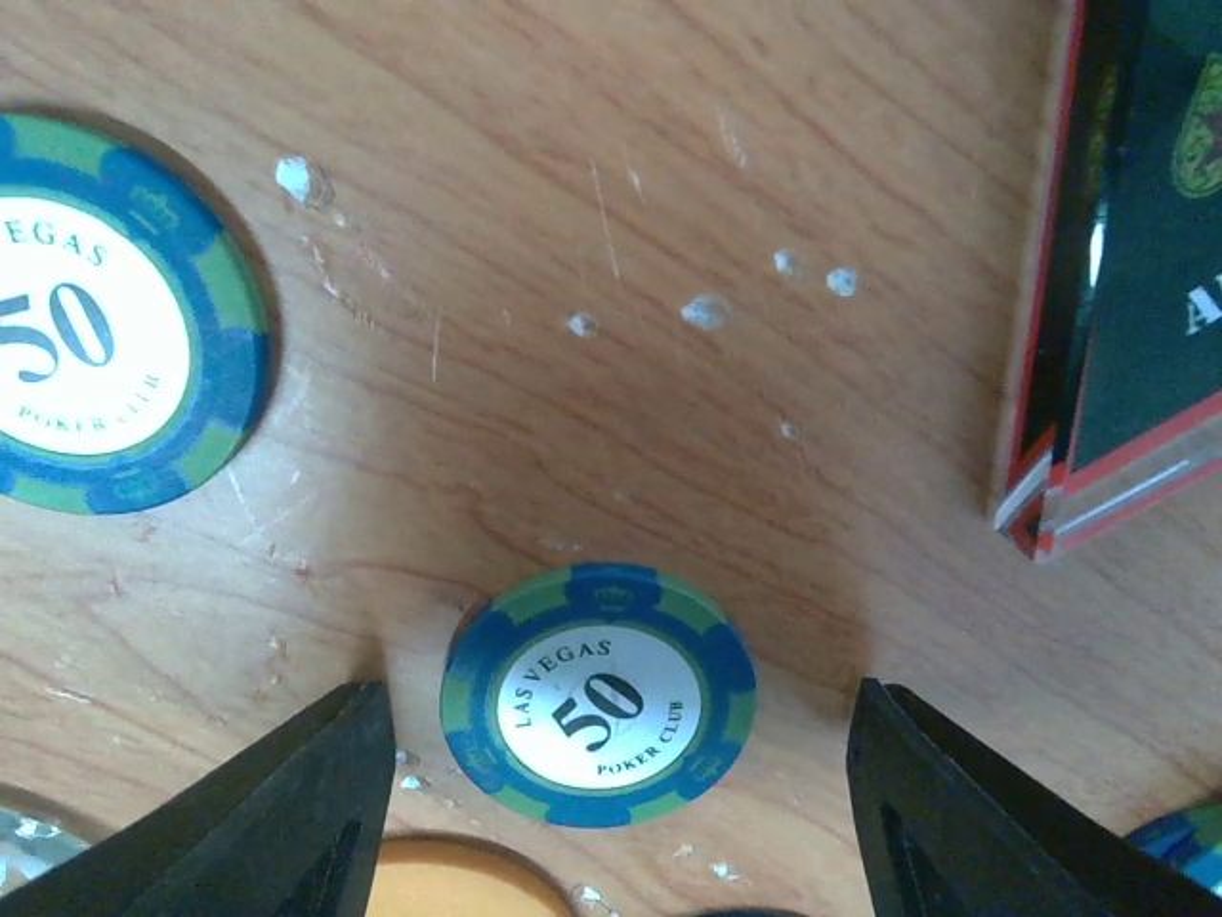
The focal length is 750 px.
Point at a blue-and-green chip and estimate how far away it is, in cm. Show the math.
Position in the image: (134, 310)
Opposite edges: (135, 148), (135, 511)
Span in pixels = 511 − 148 = 363 px
Actual span ≈ 3.7 cm
Distance = focal length × actual span / span in pixels = 750 × 3.7 / 363 = 7.6 cm
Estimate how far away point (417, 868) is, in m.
0.10
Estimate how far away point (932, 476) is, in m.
0.09
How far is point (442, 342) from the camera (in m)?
0.08
